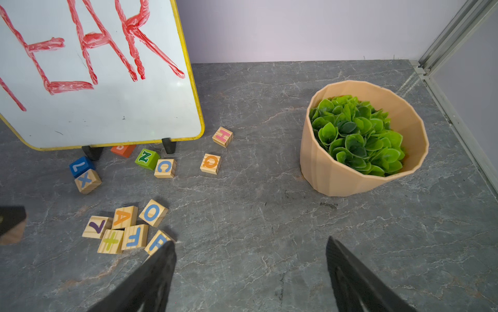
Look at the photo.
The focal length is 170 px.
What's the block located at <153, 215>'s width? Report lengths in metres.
0.034 m
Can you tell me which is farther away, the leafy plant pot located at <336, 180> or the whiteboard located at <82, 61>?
The whiteboard
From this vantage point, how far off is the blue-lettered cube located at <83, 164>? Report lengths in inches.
12.7 in
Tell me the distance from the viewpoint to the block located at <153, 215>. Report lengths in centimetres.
27.8 cm
